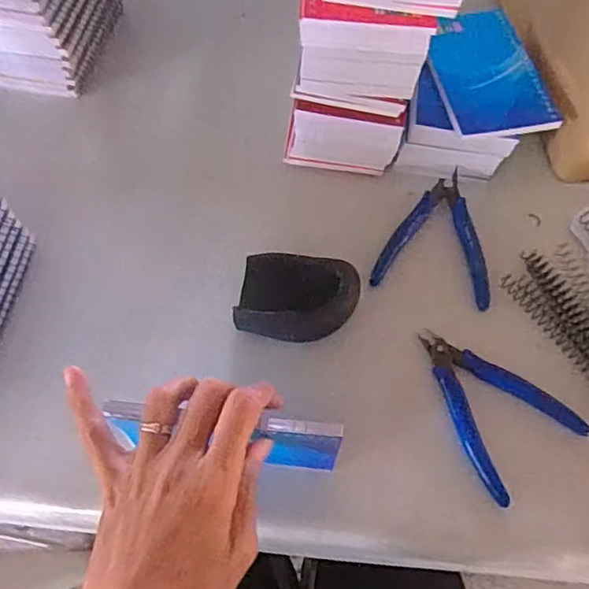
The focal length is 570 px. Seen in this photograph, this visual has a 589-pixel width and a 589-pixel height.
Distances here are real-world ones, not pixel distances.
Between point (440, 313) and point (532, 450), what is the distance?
0.113m

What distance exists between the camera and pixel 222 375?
1.322 ft

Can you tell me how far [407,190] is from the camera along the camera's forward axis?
475 millimetres

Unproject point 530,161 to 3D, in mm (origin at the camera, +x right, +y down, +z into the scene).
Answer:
(203, -114, 490)

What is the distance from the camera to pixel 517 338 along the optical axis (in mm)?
420

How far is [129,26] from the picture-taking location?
55.0cm

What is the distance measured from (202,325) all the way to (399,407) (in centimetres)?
15.2

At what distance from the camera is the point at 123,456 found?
0.969ft

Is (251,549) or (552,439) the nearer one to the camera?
(251,549)

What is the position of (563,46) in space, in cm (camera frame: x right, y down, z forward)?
(20.6, -18.9, 43.6)

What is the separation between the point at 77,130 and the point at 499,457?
433 millimetres

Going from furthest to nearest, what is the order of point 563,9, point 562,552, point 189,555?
1. point 563,9
2. point 562,552
3. point 189,555

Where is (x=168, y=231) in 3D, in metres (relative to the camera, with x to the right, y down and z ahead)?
(-0.099, -0.049, 0.448)

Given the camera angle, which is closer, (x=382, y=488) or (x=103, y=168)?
(x=382, y=488)

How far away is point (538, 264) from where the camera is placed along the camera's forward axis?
43.8cm

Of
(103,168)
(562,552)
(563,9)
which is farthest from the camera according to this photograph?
(103,168)

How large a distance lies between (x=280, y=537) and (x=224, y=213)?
24.6 centimetres

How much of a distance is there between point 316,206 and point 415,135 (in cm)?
9.6

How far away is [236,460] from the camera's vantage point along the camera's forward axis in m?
0.288

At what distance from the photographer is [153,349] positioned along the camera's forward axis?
40.8 cm

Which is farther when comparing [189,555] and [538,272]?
[538,272]

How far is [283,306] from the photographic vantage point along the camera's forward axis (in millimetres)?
406

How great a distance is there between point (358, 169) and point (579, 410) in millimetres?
248
